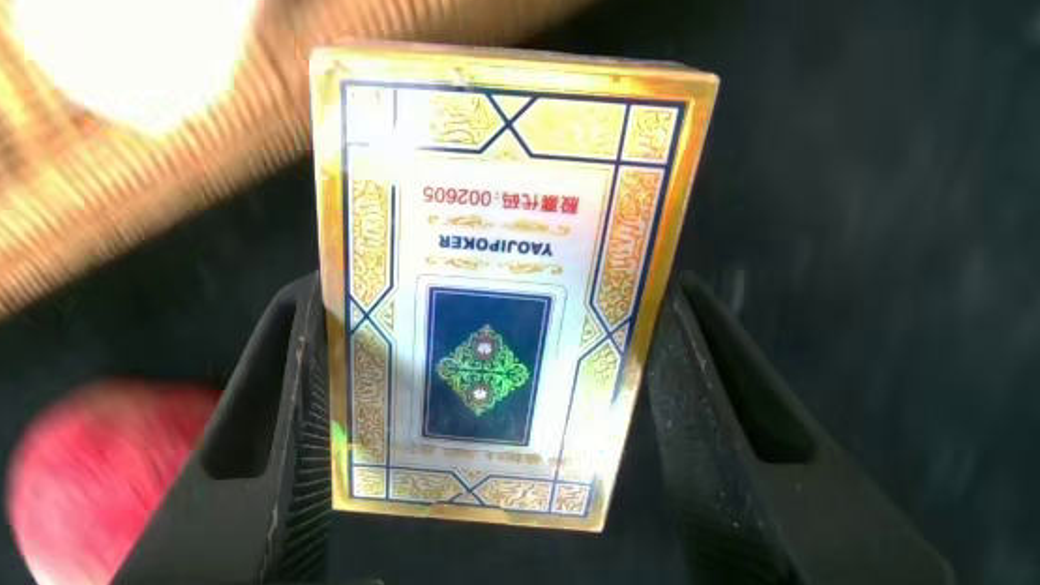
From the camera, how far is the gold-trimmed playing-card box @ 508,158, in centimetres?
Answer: Around 9.2 cm.
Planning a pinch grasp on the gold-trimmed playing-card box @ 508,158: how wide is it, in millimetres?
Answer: Around 58 mm.
